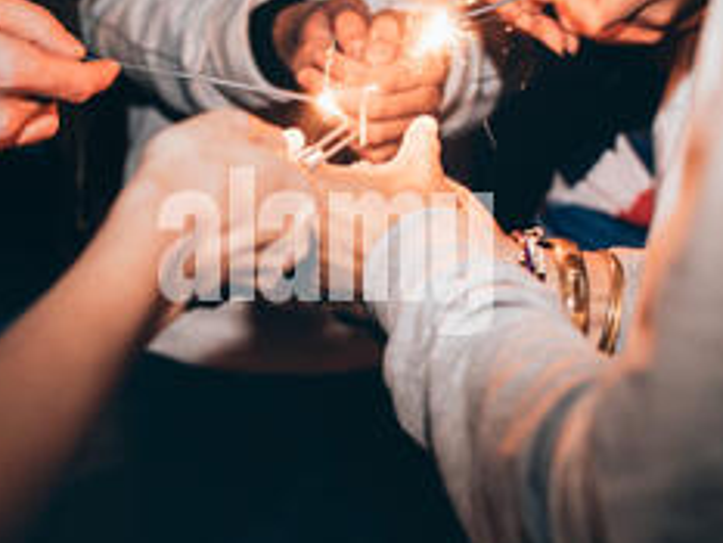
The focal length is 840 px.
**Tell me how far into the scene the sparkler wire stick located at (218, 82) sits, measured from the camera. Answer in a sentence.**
Seen from the camera, the sparkler wire stick located at (218, 82) lies at a depth of 48.5 cm.

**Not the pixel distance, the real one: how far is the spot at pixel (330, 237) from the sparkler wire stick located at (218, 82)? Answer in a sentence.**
The distance from the spot at pixel (330, 237) to the sparkler wire stick located at (218, 82) is 14.6 cm.

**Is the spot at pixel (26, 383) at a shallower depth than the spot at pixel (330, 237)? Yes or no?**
yes

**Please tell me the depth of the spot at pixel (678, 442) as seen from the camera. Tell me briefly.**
The spot at pixel (678, 442) sits 20.1 cm from the camera.

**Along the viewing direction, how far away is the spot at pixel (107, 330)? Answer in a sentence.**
The distance between the lens and the spot at pixel (107, 330) is 34.7 cm.

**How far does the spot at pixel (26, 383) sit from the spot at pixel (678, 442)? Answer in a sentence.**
The estimated distance from the spot at pixel (26, 383) to the spot at pixel (678, 442) is 23.1 cm.

